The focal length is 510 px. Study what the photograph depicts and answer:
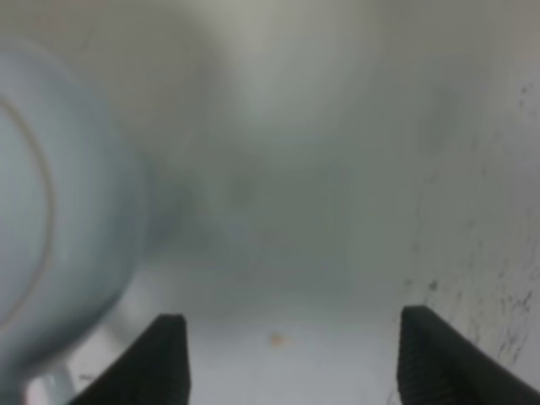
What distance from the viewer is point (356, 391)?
0.176 m

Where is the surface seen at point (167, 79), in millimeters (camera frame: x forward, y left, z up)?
(162, 33, 39)

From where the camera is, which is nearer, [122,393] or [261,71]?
[122,393]

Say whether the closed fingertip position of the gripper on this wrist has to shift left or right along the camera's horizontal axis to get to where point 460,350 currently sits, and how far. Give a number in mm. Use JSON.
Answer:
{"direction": "right", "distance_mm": 37}

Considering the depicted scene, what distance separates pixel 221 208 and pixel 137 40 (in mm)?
58

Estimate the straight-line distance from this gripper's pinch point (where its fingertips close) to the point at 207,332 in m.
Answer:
0.054

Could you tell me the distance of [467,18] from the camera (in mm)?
184

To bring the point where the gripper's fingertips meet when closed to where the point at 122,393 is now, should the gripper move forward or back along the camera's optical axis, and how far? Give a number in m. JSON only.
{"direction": "back", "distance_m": 0.023}

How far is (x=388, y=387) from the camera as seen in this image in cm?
17.8

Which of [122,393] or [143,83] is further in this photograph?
[143,83]

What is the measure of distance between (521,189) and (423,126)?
0.044m

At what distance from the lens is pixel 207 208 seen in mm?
166

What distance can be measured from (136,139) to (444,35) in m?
0.112

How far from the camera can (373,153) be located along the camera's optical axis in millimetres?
177

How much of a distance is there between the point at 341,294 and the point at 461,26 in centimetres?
10.3

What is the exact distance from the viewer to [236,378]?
168 mm

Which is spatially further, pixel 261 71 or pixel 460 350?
pixel 261 71

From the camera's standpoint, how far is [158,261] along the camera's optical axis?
0.164m

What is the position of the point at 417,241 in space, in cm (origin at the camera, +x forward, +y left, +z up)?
(18.1, -5.1, -1.3)

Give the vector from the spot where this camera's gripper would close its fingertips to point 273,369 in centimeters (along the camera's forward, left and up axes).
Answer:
(5.0, 0.2, -2.5)

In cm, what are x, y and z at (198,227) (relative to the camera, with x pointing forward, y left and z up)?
(16.6, 2.4, -0.8)

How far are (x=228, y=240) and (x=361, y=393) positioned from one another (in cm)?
7.0

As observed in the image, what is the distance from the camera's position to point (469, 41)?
18.4 centimetres

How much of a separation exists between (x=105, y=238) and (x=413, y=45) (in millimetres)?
121

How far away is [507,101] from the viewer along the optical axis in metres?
0.187
